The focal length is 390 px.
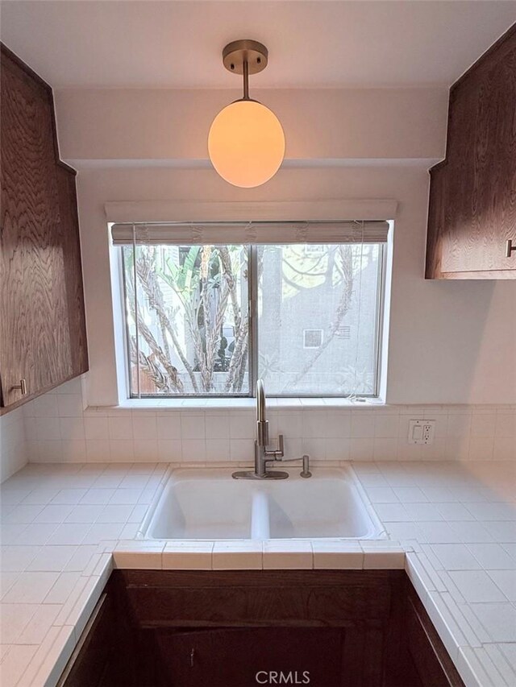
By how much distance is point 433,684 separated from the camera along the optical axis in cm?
93

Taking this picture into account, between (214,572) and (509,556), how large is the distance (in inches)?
31.6

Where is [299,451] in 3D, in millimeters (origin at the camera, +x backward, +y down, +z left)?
(-1640, 449, -172)

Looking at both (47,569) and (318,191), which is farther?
(318,191)

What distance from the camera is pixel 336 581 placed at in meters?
1.11

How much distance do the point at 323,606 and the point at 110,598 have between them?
0.59 m

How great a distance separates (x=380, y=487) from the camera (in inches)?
56.1

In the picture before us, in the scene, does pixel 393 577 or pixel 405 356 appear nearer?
pixel 393 577

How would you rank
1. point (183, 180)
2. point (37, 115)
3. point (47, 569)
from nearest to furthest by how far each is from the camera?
point (47, 569), point (37, 115), point (183, 180)

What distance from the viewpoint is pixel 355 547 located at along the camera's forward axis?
111 centimetres

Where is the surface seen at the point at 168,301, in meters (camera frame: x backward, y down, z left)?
(-1.69, -0.18, 0.38)

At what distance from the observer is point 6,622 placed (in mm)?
867

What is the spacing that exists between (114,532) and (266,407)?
71 cm

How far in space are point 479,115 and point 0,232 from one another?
1375 millimetres

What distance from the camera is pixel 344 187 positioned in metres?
1.50

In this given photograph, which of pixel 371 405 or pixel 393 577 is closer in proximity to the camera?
pixel 393 577

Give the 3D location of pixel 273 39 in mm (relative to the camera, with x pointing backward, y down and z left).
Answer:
(-1036, -798, -41)

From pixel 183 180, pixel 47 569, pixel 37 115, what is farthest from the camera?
pixel 183 180

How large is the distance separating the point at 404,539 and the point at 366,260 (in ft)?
3.46

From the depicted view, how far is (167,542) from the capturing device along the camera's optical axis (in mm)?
1141

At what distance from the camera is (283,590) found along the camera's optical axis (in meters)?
1.11

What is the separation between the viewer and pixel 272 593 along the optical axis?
1.11 metres

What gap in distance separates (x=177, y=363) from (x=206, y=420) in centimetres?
29
